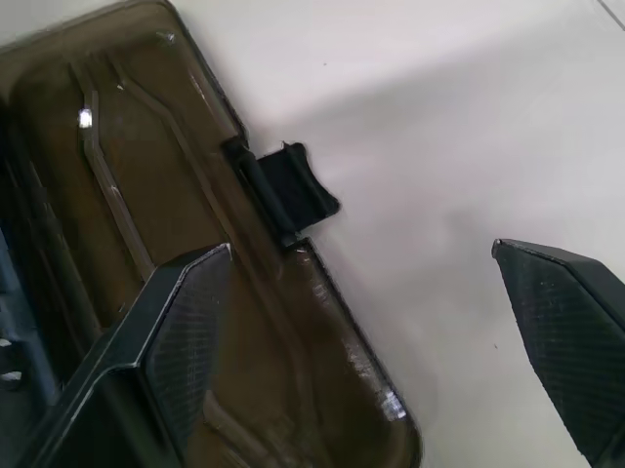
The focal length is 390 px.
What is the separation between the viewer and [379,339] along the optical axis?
0.126 m

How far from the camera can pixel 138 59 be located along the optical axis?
6.35 inches

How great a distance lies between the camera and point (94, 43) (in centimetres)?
16.3

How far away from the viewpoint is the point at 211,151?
0.148 meters

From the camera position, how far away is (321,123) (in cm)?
15.2

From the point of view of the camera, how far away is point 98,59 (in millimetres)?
162

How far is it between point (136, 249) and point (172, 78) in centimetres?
7.3

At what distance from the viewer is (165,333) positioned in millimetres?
64

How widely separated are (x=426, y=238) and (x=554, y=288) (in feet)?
0.204

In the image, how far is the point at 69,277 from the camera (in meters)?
0.133

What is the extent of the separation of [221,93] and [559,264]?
13.3 centimetres

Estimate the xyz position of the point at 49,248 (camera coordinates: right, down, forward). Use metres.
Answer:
(-0.092, 0.005, 0.135)

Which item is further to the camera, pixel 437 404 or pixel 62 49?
pixel 62 49

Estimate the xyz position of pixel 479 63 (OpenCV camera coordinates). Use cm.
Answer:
(7.4, -7.4, 16.6)

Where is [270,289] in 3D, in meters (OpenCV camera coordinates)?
(-0.012, 0.019, 0.132)

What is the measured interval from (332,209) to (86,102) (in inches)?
4.33

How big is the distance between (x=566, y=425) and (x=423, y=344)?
2.07 inches

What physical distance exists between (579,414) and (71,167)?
6.72 inches

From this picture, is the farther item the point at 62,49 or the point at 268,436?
the point at 62,49

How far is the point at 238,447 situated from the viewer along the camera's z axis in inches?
4.51
